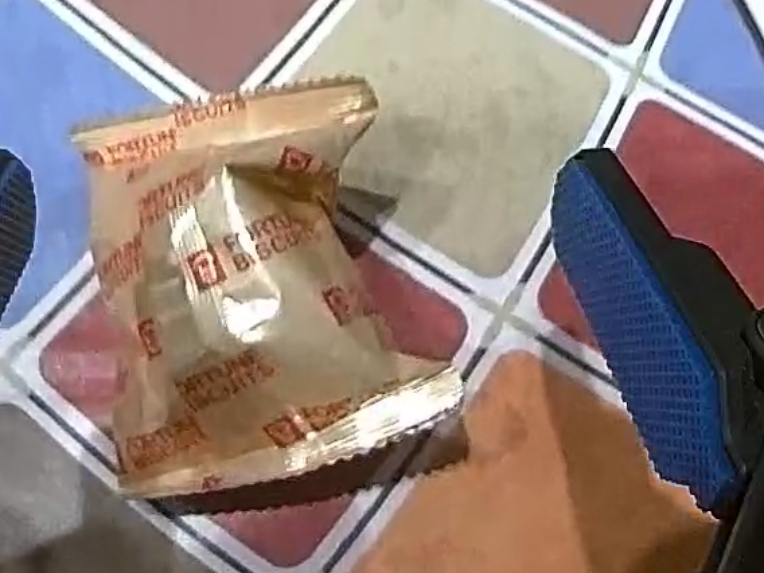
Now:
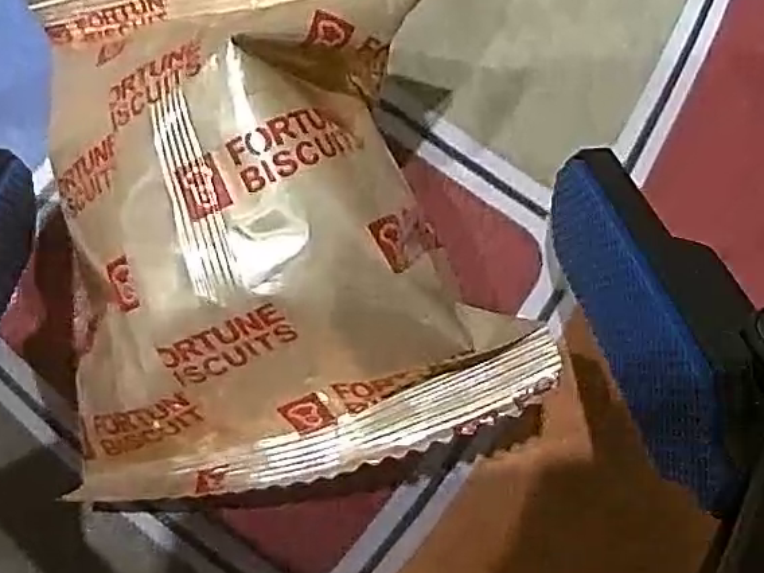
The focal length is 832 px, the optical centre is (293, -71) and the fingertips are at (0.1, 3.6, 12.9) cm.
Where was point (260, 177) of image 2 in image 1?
[246, 261]
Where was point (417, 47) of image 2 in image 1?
[372, 165]
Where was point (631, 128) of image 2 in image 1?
[541, 226]
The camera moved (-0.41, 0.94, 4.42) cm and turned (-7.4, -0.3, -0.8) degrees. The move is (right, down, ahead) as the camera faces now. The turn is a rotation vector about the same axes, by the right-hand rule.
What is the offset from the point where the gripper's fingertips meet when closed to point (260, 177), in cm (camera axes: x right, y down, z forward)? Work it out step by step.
In image 1: (246, 261)
Lens distortion: too large to triangulate
Depth by eye ~ 9.3 cm
Right of the camera = (x - centre x) * depth / focal length = (260 - 293) * 9.3 / 832 = -0.4 cm
Down from the camera = (y - centre y) * depth / focal length = (177 - (-71)) * 9.3 / 832 = 2.8 cm
Offset = (right, down, depth) - fingertips = (-0.4, 2.8, 9.3) - (0.1, 3.6, 12.9) = (-0.5, -0.8, -3.6) cm
Between the fingers? maybe
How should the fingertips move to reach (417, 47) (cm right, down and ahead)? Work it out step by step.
In image 1: (372, 165)
Lens distortion: small
Corrected for the turn = (372, 165) rotated by (7.4, 0.3, 0.8) degrees = (372, 54)
Parallax in x = 372 - 417 = -45 px
Pixels from centre = 372 - 293 = 79 px
Depth = (focal length * move right - pixels from centre * move ahead) / parallax = (832 * (-0.41) - 79 * 4.42) / (-45) = (-341.12 - 349.18) / (-45) = -690.3 / (-45) = 15.3 cm
Right of the camera = (x - centre x) * depth / focal length = (417 - 293) * 15.3 / 832 = 2.3 cm
Down from the camera = (y - centre y) * depth / focal length = (47 - (-71)) * 15.3 / 832 = 2.2 cm
Offset = (right, down, depth) - fingertips = (2.3, 2.2, 15.3) - (0.1, 3.6, 12.9) = (2.2, -1.4, 2.4) cm
Between the fingers? no
